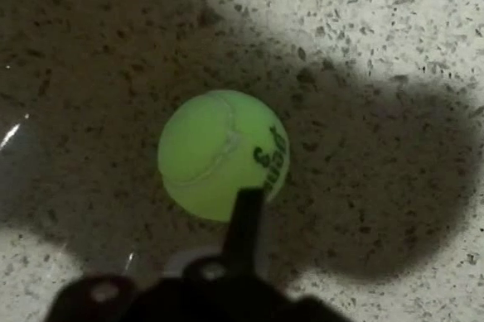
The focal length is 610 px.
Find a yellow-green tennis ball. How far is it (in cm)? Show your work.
Position in the image: (223, 140)
Endpoints: (163, 182), (281, 124)
Apparent size = sqrt((281 - 163)**2 + (182 - 124)**2) = 131 px
Actual size ~ 6.5 cm
Depth = focal length * actual size / apparent size = 610 * 6.5 / 131 = 30.3 cm
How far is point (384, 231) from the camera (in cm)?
39.0
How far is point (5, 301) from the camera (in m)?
0.419
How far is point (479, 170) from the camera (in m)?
0.363
